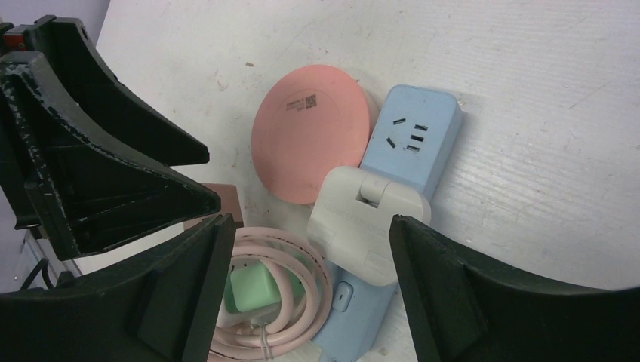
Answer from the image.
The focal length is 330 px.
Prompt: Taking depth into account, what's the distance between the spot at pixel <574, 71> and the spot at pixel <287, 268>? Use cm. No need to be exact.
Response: about 19 centimeters

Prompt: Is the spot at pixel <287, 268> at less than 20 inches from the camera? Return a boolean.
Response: true

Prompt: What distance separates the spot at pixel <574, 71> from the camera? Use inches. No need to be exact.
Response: about 7 inches

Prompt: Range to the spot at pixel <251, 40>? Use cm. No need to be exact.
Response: about 33 centimeters

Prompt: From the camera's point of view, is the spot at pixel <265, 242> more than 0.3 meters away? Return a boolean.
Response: false

